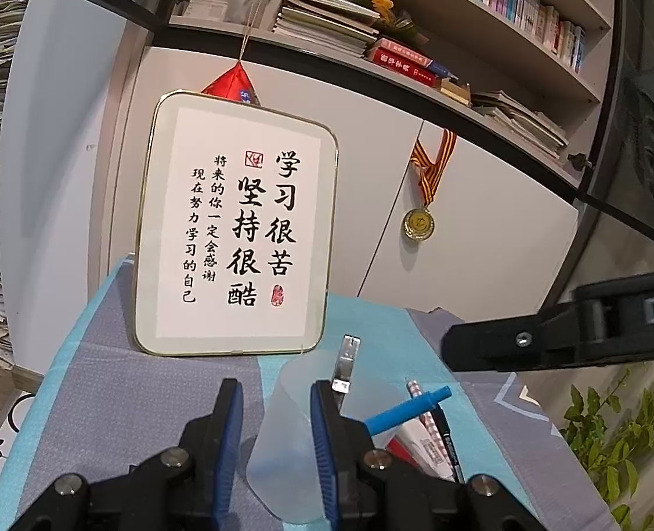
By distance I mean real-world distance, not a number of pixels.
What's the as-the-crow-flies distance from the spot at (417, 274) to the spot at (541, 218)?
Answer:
Somewhere around 35.9 cm.
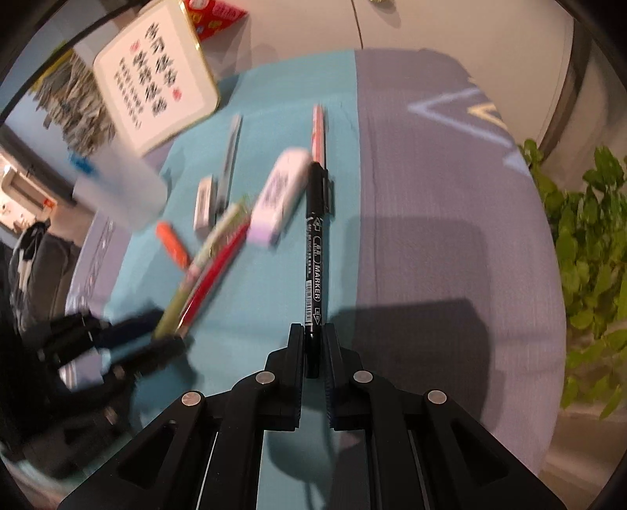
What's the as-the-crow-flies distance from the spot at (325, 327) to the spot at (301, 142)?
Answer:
Somewhere around 16.4 cm.
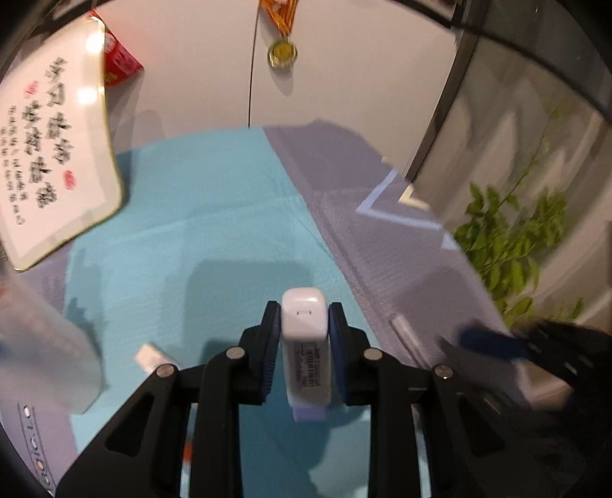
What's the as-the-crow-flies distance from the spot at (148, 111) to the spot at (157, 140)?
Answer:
Somewhere around 8.0 cm.
